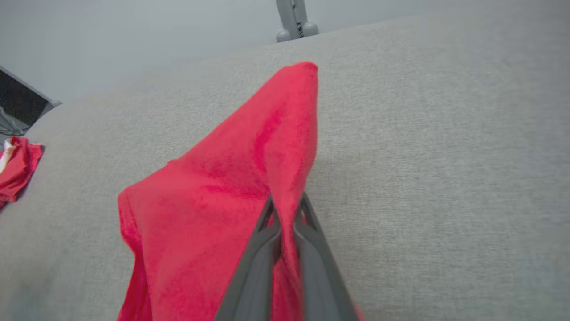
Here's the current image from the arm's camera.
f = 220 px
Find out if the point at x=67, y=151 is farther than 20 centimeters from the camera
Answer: Yep
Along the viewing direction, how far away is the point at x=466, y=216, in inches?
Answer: Somewhere near 6.1 inches.
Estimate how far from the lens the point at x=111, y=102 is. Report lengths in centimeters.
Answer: Roughly 40.3 centimeters from the viewpoint.
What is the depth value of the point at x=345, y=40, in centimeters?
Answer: That's 30.6 centimeters.
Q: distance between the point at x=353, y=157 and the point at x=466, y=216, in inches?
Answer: Close to 3.6 inches.
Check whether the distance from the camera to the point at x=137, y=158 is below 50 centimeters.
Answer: Yep
